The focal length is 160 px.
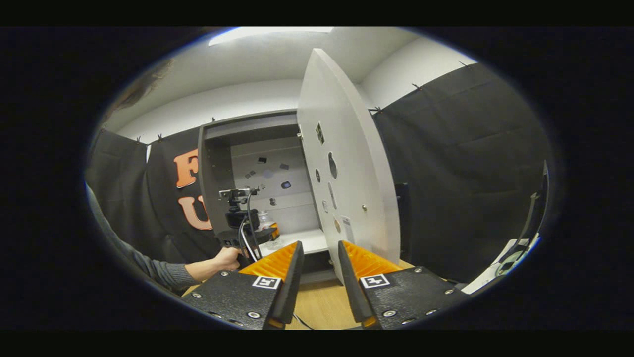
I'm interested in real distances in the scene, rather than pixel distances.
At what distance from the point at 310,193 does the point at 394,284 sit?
78.7cm

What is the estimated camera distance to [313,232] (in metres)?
0.726

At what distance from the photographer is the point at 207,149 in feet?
1.514

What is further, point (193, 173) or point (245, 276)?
point (193, 173)

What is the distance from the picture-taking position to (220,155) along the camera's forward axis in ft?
1.891

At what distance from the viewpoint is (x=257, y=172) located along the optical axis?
2.583 ft

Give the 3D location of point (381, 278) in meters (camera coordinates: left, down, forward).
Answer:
(-0.035, 0.060, 0.067)

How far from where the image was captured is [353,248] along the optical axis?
0.407 feet

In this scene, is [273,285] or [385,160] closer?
[273,285]

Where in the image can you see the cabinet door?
[346, 163]

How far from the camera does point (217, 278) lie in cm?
6.1

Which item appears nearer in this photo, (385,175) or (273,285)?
(273,285)

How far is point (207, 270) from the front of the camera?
244 mm

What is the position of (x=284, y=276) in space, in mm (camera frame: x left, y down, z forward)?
(22, 68, 82)

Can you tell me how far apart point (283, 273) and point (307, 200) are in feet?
2.473

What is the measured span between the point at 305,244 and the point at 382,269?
55.7 cm

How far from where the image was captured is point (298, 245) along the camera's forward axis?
0.138 metres

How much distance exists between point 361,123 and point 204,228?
99.3 centimetres
